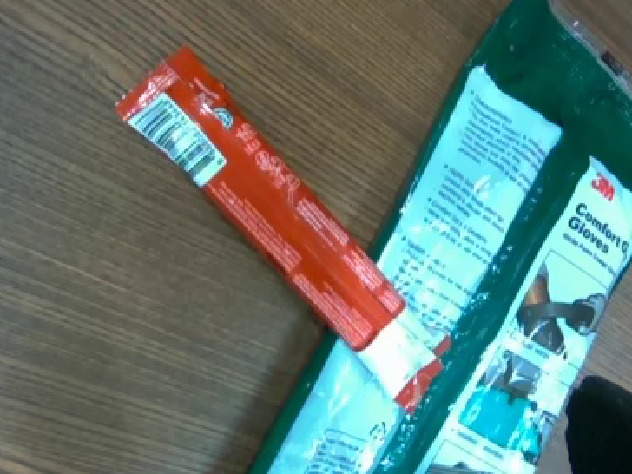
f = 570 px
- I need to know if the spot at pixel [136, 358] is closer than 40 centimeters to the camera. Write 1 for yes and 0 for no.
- 1
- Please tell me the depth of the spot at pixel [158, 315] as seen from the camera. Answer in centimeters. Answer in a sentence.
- The spot at pixel [158, 315] sits about 20.0 centimeters away.
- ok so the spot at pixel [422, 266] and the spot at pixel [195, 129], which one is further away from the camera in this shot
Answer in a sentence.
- That would be the spot at pixel [422, 266].
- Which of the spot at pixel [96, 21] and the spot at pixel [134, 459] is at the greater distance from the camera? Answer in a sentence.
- The spot at pixel [134, 459] sits farther back.
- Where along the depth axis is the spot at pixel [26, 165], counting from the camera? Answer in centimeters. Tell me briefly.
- 17.4 centimeters or so.
